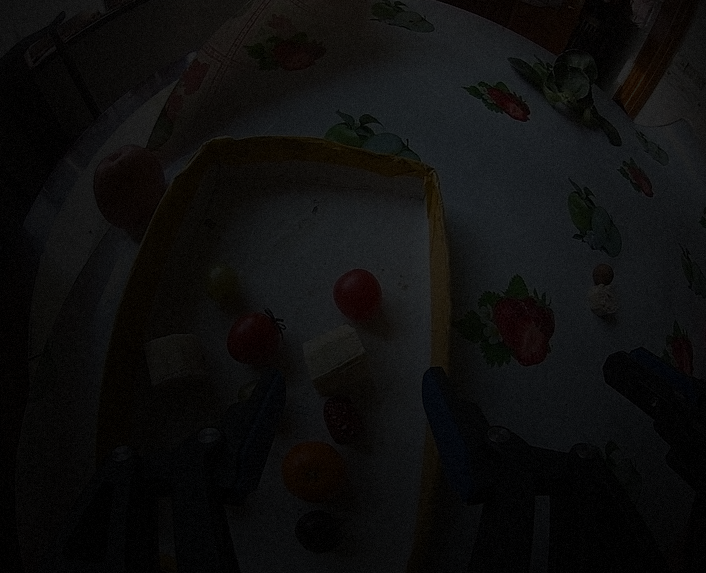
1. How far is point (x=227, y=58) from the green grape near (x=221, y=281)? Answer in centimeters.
26.3
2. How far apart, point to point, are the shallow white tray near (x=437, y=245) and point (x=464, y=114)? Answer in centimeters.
18.2
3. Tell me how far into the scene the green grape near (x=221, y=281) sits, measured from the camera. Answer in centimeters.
19.1
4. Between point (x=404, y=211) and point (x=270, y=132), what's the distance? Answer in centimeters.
15.2
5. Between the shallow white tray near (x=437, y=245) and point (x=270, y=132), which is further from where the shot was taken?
point (x=270, y=132)
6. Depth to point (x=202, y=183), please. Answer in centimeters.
21.8
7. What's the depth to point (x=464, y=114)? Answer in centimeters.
27.9
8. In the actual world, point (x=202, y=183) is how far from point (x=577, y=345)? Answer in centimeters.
33.4
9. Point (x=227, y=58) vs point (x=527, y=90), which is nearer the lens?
point (x=227, y=58)
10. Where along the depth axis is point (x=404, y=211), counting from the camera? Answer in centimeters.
24.5
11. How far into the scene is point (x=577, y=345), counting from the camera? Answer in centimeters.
21.1
